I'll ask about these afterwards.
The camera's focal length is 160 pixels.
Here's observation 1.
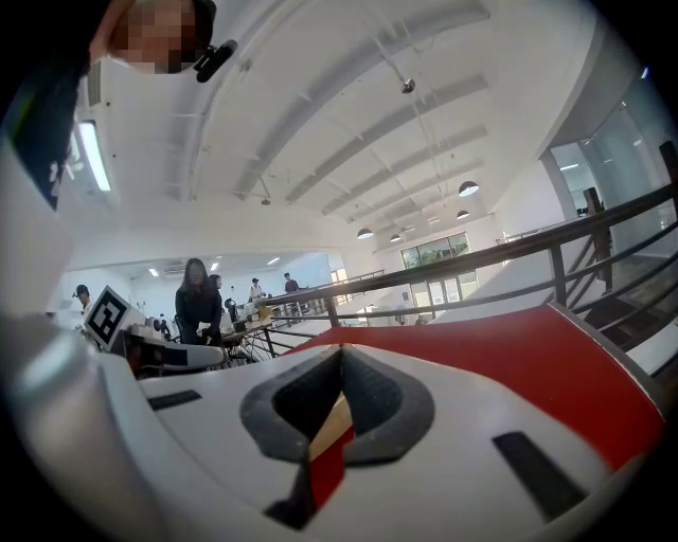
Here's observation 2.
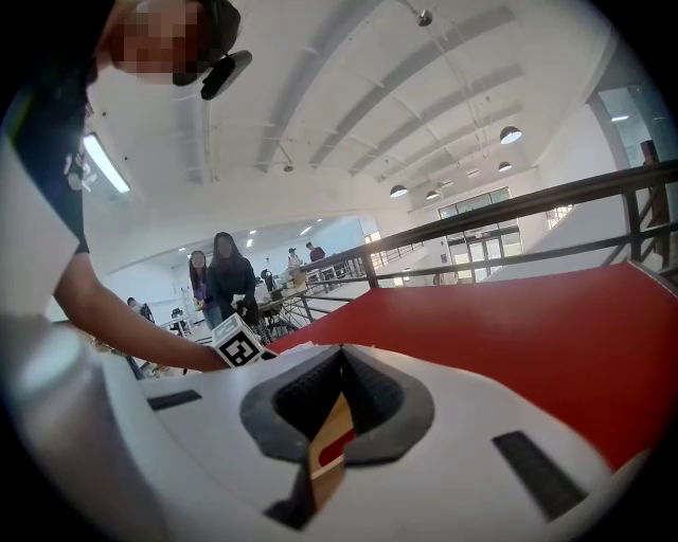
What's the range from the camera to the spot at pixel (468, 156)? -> 4.23 meters.
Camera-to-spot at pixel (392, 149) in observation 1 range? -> 3.42 meters.
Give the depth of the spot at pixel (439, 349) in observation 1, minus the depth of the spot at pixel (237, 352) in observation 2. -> 0.23 meters.
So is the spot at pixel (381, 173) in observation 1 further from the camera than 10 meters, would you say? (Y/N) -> N.
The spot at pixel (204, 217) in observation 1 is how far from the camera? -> 2.97 meters.
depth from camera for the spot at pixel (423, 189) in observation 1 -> 5.01 meters.
